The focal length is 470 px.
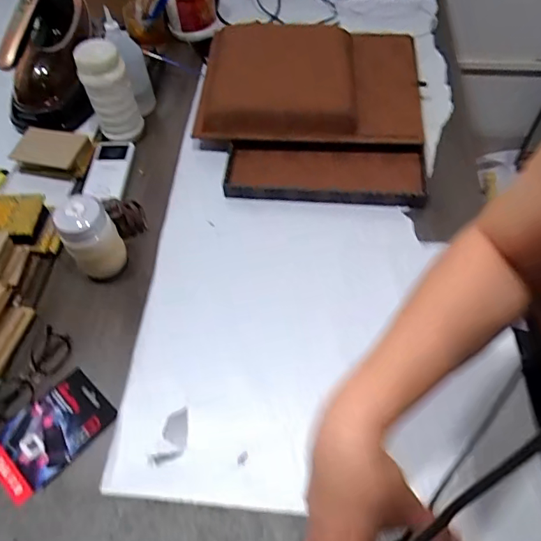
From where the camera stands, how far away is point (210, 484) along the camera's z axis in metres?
0.573

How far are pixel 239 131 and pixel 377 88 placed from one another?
12.22 inches

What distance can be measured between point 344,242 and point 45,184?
1.817 feet

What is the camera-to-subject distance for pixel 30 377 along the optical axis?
2.144 feet

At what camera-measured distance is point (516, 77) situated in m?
1.675

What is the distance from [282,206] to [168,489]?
478 millimetres

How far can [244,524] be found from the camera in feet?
1.775

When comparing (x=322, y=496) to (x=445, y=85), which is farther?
(x=445, y=85)

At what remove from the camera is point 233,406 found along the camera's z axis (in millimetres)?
640

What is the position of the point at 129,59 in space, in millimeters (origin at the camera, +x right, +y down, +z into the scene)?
(-264, -393, 875)

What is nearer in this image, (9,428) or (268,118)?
(9,428)

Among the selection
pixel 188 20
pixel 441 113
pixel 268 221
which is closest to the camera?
pixel 268 221

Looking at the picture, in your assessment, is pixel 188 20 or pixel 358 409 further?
pixel 188 20

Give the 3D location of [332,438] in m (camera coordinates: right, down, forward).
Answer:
(0.043, 0.118, 0.329)

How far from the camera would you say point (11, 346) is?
0.676m

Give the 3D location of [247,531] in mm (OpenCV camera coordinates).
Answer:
(-26, 298, 537)

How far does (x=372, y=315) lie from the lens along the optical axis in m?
0.763

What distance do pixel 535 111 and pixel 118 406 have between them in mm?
1812

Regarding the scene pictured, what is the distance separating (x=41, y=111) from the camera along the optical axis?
3.026 feet

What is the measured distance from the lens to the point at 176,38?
3.586 ft

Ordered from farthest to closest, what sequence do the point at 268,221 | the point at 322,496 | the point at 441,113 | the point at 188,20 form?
1. the point at 188,20
2. the point at 441,113
3. the point at 268,221
4. the point at 322,496

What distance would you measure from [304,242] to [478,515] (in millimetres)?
444

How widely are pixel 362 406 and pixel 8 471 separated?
49.9 cm
